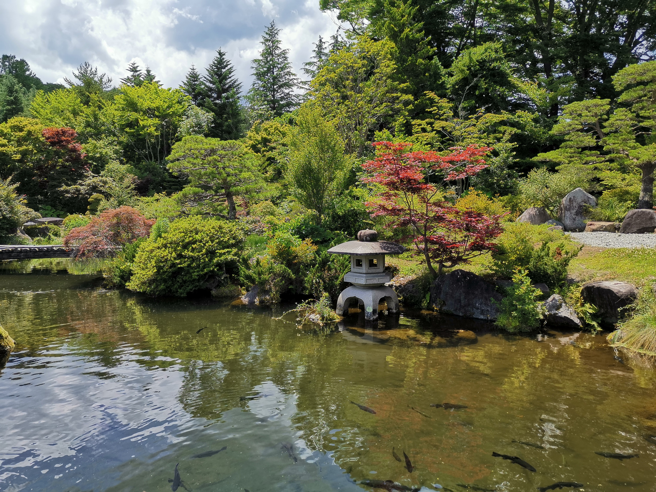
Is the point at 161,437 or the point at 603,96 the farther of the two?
the point at 603,96

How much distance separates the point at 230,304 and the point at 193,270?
5.52 ft

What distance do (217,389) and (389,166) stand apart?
6149 mm

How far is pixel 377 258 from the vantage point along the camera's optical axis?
30.1 feet

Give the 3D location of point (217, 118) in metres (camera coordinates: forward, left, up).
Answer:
(31.86, 9.97, 11.43)

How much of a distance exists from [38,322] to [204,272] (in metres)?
4.32

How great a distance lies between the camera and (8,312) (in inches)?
396

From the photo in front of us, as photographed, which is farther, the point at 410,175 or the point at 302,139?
the point at 302,139

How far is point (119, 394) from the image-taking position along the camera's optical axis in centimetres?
547

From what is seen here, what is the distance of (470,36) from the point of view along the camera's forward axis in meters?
22.7

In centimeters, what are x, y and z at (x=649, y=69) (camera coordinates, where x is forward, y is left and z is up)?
(1312, -1187, 651)

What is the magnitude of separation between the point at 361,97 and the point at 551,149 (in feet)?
39.3

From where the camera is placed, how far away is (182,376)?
20.0 feet

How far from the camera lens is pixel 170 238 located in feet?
37.4

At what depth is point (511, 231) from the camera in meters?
9.07

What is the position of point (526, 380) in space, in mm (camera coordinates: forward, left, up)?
(5699, -3192, -2153)

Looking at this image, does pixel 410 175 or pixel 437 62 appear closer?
pixel 410 175

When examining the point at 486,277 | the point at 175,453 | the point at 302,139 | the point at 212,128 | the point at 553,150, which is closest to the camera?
the point at 175,453

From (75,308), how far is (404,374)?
390 inches

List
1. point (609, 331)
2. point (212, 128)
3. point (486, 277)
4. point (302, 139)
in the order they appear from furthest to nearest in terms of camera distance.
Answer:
point (212, 128) > point (302, 139) > point (486, 277) > point (609, 331)

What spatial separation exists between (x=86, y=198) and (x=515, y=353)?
29.7m

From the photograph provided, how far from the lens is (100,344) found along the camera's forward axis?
7.68 meters

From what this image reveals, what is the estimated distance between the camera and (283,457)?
4.05 metres
